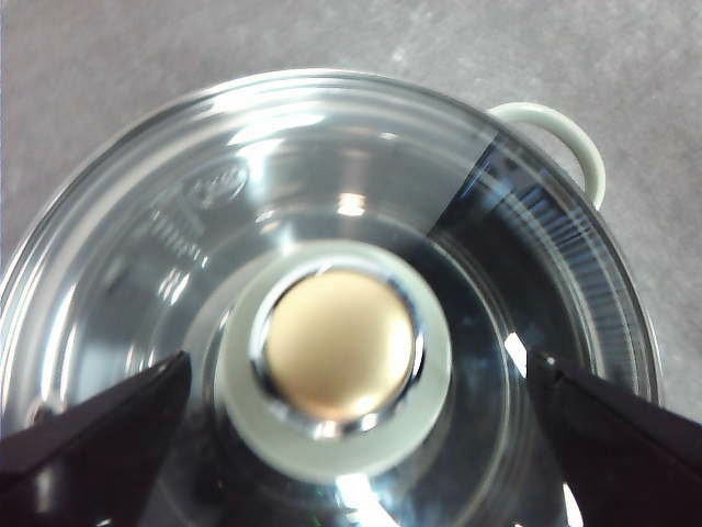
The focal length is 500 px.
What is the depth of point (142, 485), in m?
0.107
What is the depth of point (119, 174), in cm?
19.0
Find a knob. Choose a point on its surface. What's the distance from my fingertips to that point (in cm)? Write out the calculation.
Where the fingertips would meet: at (358, 364), depth: about 13.3 cm
Knob: at (341, 374), depth: about 12.5 cm
Forward = object depth - fingertip depth = 12.5 - 13.3 = -0.8 cm
Right of the fingertips: about -0.4 cm
Down from the fingertips: about 0.1 cm
Distance = sqrt(forward^2 + right^2 + down^2) = sqrt((-0.8)^2 + (-0.4)^2 + 0.1^2) = 0.9 cm
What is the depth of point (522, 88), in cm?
38.7
